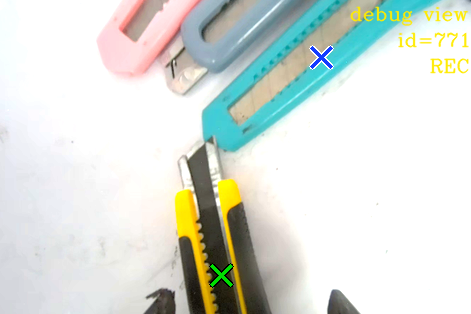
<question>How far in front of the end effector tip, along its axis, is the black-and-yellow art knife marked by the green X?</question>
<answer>0.009 meters</answer>
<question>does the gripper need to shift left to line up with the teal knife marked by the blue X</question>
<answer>no</answer>
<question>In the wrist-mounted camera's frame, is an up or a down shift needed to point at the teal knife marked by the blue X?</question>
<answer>up</answer>
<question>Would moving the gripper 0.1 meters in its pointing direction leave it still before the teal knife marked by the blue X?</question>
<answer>no</answer>
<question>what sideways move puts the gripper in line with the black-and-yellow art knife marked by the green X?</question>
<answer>left: 0.013 meters</answer>
